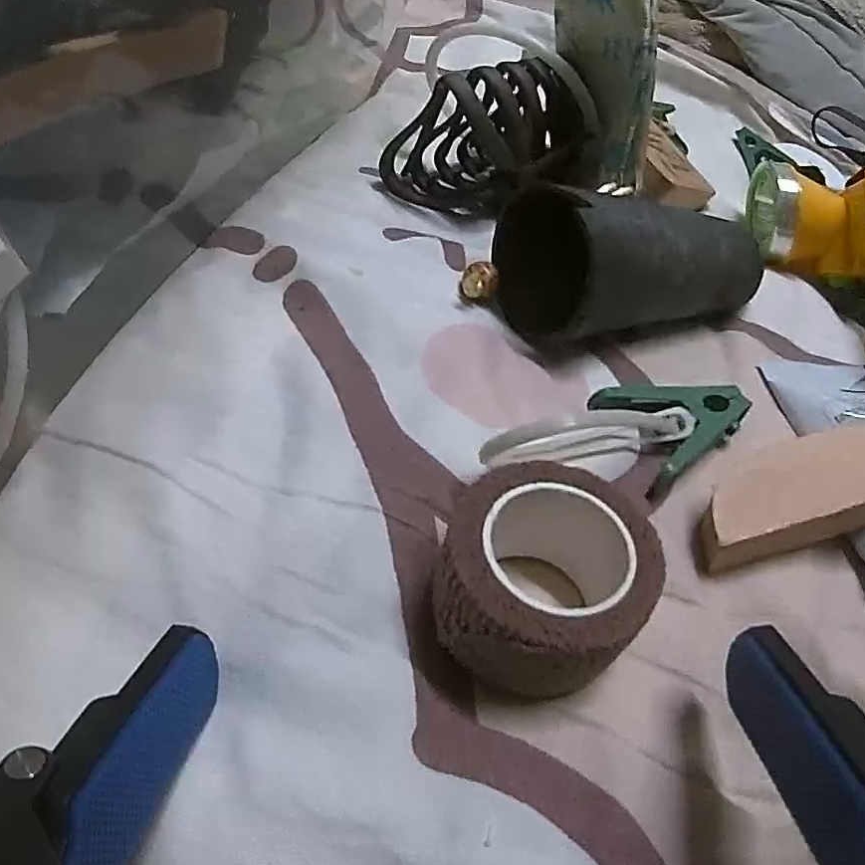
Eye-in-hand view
Measured side to side, is the brown bandage roll at column 552, row 564 larger than 0.06 meters?
1) Yes 2) No
Answer: 2)
What's the z-distance of the brown bandage roll at column 552, row 564 from the camera?
1) 0.201 meters 2) 0.130 meters
Answer: 2)
Taking depth into account, what's the distance between the brown bandage roll at column 552, row 564 and the green clip at column 719, row 411?
1) 0.071 meters 2) 0.033 meters
Answer: 1)
What's the z-distance of the black tube at column 585, row 263 from the camera?
1) 0.332 meters 2) 0.153 meters 3) 0.719 meters 4) 1.559 meters
Answer: 2)
